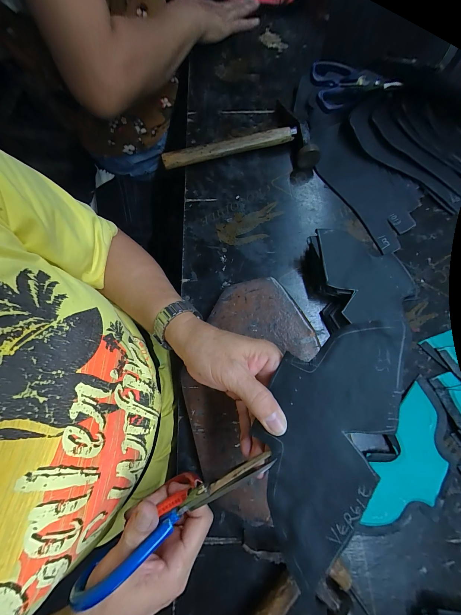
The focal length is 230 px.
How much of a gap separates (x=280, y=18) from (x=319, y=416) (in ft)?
2.119

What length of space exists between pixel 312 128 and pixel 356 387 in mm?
388

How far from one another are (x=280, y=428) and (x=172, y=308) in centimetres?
14.9

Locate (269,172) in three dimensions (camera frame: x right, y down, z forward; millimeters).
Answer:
(63, -216, 370)

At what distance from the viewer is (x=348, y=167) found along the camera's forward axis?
1.175 feet

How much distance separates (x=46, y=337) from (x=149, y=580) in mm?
198

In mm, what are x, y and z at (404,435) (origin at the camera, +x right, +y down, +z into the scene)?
(206, 152, 274)

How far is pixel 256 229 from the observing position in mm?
351

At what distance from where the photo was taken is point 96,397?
18.5 cm

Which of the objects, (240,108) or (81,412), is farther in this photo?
(240,108)

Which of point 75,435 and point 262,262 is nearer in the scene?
point 75,435

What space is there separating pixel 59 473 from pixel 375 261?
36.4cm

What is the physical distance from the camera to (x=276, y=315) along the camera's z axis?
0.297 m

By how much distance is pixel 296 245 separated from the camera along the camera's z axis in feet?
1.125

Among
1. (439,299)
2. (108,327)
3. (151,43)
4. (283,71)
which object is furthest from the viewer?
(283,71)

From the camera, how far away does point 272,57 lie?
1.391ft

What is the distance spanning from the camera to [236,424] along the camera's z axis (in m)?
0.269

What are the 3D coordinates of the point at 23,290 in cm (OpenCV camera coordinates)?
(-14.2, -1.2, 15.8)

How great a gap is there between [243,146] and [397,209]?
254 millimetres

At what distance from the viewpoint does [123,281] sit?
10.66 inches

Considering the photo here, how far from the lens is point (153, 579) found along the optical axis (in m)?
0.176

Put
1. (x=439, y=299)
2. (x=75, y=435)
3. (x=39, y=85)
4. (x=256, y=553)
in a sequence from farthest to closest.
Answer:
1. (x=39, y=85)
2. (x=439, y=299)
3. (x=256, y=553)
4. (x=75, y=435)

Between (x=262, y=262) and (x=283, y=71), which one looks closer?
(x=262, y=262)
